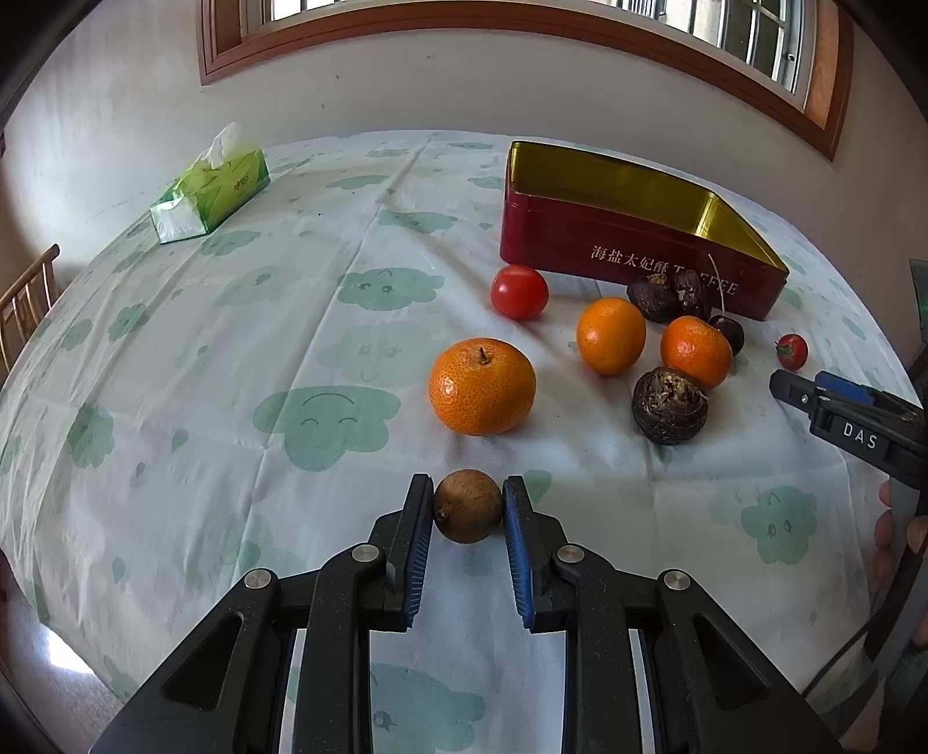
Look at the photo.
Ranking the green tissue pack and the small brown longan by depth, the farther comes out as the green tissue pack.
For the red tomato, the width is 3 cm.
